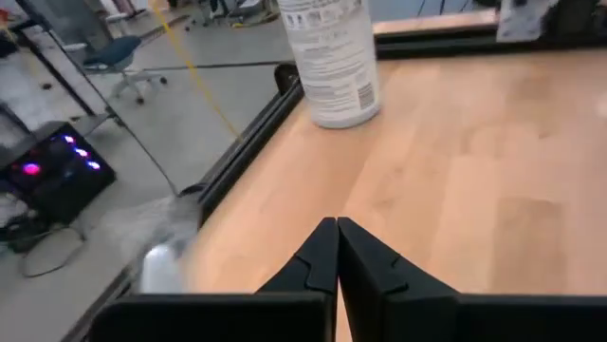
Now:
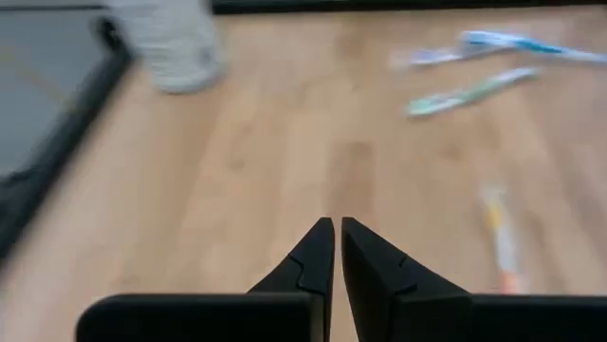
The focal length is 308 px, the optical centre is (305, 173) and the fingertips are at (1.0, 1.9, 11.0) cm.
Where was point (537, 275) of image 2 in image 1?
out of view
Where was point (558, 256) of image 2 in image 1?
out of view
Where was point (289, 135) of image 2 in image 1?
[448, 181]
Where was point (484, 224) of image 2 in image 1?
out of view
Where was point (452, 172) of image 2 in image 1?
out of view
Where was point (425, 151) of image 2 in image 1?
out of view
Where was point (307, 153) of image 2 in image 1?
[470, 203]
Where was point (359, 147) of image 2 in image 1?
[545, 207]
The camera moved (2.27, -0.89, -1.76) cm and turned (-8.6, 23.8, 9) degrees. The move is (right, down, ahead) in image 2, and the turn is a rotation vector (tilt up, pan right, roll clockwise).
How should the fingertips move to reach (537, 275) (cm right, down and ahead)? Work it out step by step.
Match in image 1: out of view, so can't triangulate
Depth by eye: about 24.9 cm
Right of the camera: about 19.0 cm
Down from the camera: about 8.3 cm
Offset = (right, down, depth) - fingertips = (19.0, 8.3, 24.9) - (1.0, 1.9, 11.0) = (18.0, 6.4, 13.9) cm
Between the fingers? no
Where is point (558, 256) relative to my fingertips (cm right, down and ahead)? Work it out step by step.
Match in image 1: out of view, so can't triangulate
Depth by eye: about 25.6 cm
Right of the camera: about 21.3 cm
Down from the camera: about 7.0 cm
Offset = (right, down, depth) - fingertips = (21.3, 7.0, 25.6) - (1.0, 1.9, 11.0) = (20.3, 5.1, 14.6) cm
Between the fingers? no
